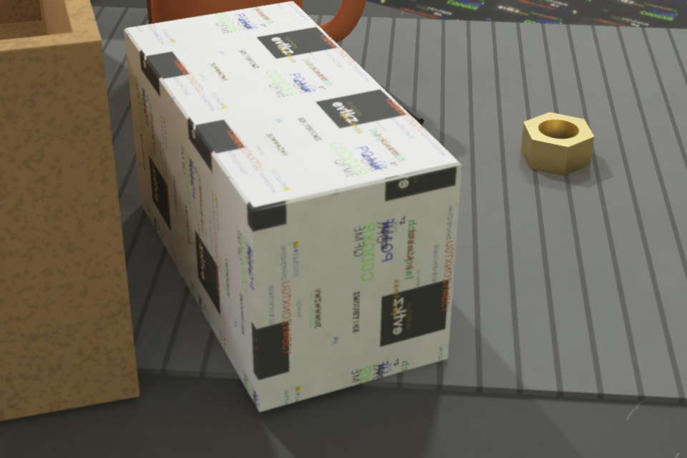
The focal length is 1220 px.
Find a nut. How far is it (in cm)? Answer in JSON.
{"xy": [557, 143], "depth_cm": 48.8}
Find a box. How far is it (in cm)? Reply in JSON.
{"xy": [293, 200], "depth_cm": 33.7}
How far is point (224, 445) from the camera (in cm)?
36.4
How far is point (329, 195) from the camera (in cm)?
34.0
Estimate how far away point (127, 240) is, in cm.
45.1
